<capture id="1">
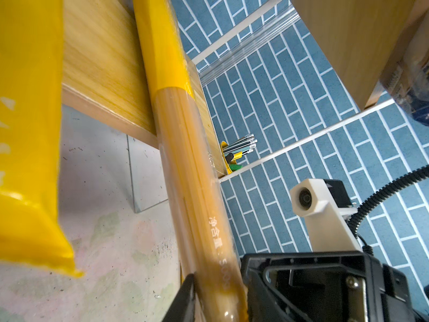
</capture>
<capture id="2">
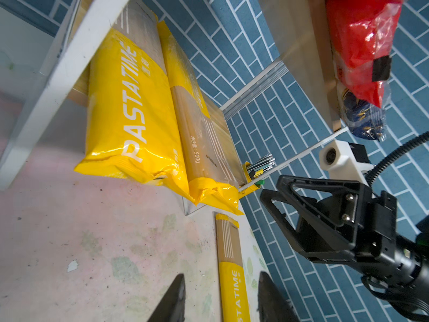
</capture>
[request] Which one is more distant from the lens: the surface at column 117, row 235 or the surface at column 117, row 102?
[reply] surface at column 117, row 235
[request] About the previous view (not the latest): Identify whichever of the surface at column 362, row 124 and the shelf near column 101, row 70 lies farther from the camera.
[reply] surface at column 362, row 124
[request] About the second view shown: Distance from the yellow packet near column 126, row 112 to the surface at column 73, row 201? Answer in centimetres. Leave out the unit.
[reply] 20
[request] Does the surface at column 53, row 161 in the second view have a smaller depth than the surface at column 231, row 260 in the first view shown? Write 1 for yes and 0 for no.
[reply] 0
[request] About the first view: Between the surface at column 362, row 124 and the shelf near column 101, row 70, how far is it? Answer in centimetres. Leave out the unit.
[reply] 62
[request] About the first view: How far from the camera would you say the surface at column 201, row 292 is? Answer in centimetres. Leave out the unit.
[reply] 7
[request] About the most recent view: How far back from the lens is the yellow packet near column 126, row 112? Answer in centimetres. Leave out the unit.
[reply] 14
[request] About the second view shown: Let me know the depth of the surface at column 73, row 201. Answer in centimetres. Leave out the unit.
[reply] 26
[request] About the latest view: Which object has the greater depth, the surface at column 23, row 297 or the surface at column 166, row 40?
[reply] surface at column 166, row 40
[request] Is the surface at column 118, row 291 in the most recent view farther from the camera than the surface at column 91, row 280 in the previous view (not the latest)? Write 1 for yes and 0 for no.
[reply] 1
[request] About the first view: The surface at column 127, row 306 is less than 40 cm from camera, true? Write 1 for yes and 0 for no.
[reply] 1
